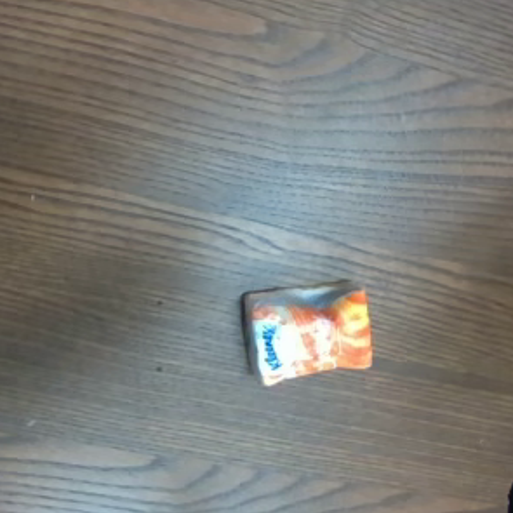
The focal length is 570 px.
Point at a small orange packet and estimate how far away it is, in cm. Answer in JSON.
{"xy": [306, 322], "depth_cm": 34.1}
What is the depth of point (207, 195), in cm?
35.3
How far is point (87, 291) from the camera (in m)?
0.349
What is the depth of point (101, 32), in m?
0.332
